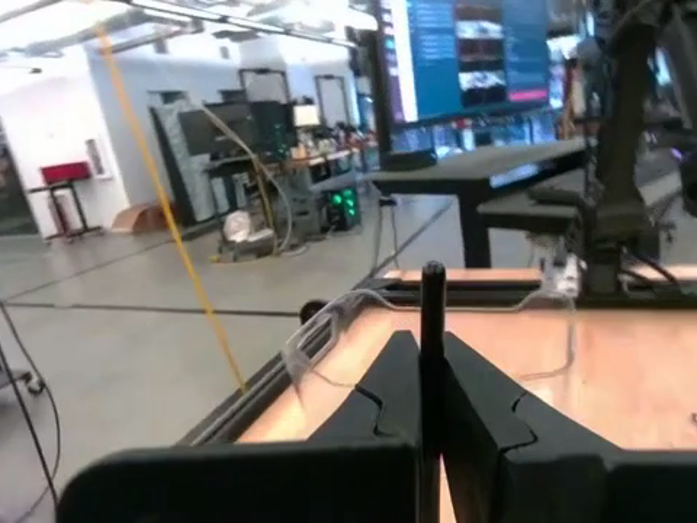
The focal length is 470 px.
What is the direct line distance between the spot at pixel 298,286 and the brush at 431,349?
approx. 3.40 meters
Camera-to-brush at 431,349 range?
approx. 0.09 meters
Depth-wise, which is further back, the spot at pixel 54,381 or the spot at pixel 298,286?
the spot at pixel 298,286
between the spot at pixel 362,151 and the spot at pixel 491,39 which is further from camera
the spot at pixel 362,151
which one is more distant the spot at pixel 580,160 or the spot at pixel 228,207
the spot at pixel 228,207
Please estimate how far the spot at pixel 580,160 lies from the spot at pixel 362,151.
approx. 4.01 meters
